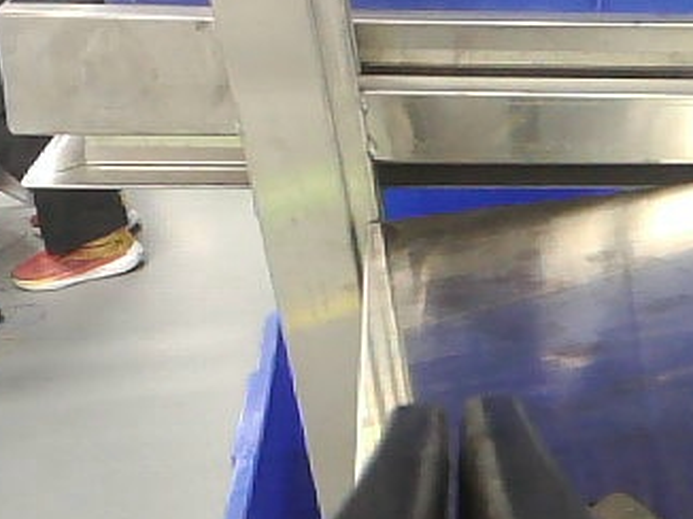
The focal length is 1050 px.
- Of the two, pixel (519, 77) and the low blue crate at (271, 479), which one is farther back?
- the low blue crate at (271, 479)
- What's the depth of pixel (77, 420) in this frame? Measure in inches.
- 74.0in
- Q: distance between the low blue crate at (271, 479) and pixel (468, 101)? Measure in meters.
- 0.438m
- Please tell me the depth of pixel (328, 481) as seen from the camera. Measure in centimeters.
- 62.9cm
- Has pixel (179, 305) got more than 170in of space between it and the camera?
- no
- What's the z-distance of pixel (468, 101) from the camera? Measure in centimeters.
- 53.8cm
